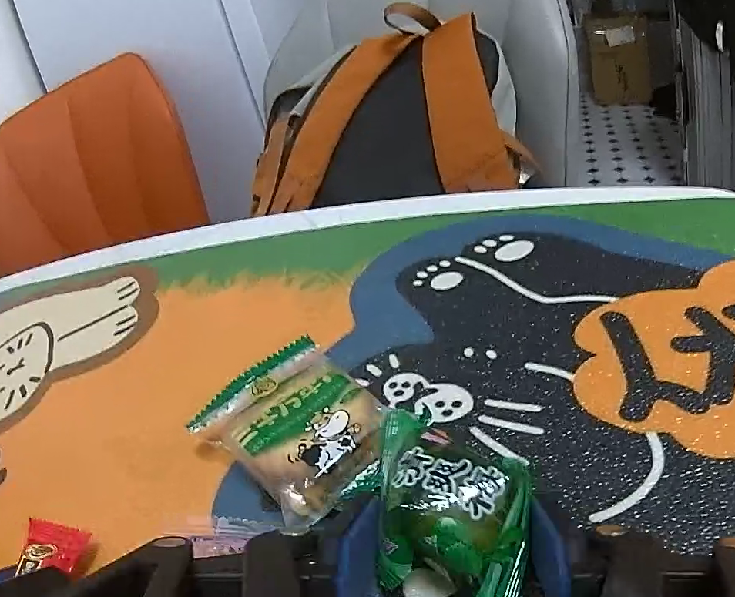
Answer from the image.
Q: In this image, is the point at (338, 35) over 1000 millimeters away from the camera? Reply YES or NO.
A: NO
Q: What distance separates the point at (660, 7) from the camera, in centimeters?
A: About 237.0 centimeters
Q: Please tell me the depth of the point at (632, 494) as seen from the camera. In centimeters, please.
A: About 15.2 centimeters
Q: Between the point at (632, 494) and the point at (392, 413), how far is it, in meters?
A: About 0.077 meters
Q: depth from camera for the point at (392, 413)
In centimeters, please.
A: About 15.7 centimeters
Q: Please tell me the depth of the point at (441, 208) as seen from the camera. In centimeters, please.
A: About 33.9 centimeters
